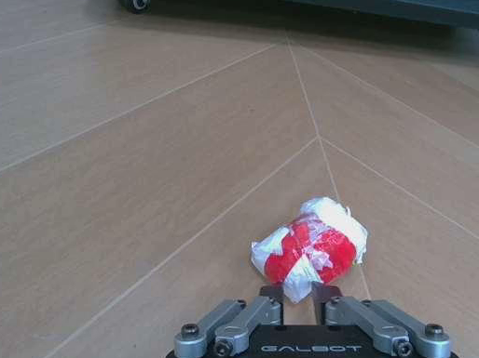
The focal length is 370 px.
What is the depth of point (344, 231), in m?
0.239
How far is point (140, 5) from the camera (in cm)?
43.7
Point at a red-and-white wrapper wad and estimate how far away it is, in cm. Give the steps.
Location: (310, 249)
Edge pixels: (268, 281), (352, 218)
Size in pixels = √((352 − 268)² + (281 − 218)²) = 105 px
Physical size ≈ 7.0 cm
Distance from the camera = focal length × physical size ÷ size in pixels = 370 × 7.0 ÷ 105 = 24.7 cm
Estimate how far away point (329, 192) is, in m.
0.321
